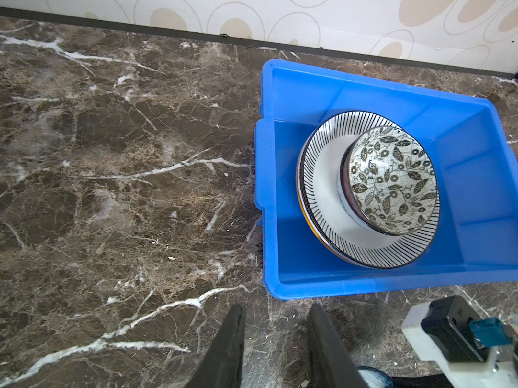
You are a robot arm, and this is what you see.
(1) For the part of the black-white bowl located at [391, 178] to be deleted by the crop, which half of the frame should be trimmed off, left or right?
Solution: right
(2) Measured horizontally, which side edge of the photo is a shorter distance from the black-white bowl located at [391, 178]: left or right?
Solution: right
